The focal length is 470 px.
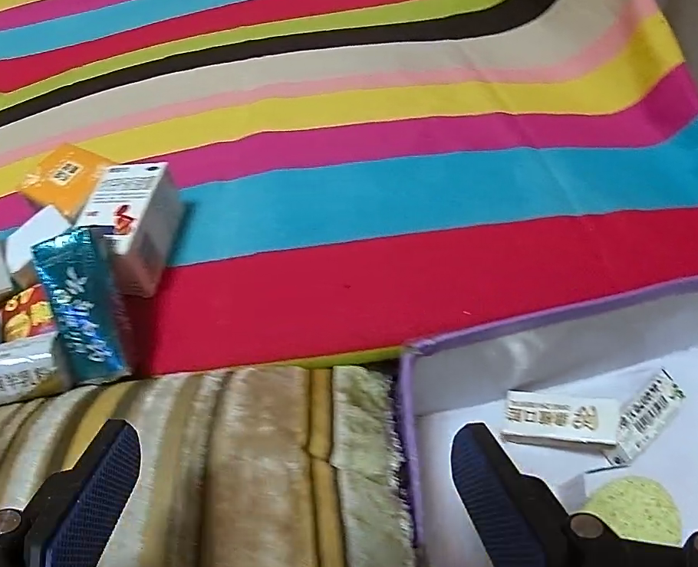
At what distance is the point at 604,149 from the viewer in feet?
1.00

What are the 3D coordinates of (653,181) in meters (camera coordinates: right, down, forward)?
(0.223, -0.074, 0.285)

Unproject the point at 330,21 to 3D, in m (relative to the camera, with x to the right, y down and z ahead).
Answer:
(-0.012, -0.266, 0.427)

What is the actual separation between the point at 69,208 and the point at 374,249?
18.3cm

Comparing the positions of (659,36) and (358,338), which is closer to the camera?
(358,338)

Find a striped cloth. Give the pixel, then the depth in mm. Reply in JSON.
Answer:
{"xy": [377, 74], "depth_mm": 358}

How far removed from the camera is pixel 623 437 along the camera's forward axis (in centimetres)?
26.4

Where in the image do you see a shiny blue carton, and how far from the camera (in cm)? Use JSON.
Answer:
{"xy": [78, 303], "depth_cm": 18.3}

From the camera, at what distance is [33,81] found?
417 mm

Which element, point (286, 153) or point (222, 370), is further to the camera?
point (286, 153)

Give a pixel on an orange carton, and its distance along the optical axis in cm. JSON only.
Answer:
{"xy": [64, 178], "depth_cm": 25.9}

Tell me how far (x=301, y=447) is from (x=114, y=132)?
29.9 centimetres

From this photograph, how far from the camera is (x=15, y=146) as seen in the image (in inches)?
13.38

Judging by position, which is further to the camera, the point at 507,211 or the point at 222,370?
the point at 507,211

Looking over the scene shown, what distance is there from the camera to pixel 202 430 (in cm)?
15.7

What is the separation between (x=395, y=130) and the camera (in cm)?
31.2

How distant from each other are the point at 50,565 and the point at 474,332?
19.4 cm

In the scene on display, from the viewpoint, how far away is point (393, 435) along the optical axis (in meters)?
0.20

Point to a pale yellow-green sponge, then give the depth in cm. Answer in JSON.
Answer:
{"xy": [635, 512], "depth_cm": 20.8}

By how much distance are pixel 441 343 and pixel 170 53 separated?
0.39 meters

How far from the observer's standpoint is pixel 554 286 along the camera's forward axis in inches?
9.32
